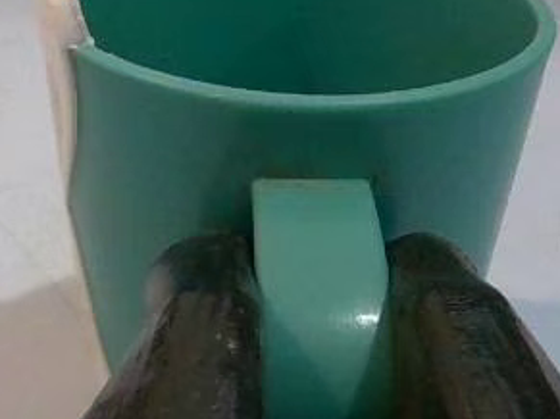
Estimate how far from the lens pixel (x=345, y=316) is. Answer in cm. 8.0 centimetres
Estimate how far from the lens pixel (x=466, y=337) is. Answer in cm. 7.0 centimetres
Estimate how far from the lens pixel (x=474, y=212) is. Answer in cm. 11.6 centimetres
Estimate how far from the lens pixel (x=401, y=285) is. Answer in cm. 8.0 centimetres
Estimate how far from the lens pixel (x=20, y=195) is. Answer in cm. 24.7 centimetres
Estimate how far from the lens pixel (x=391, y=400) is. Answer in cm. 7.8 centimetres
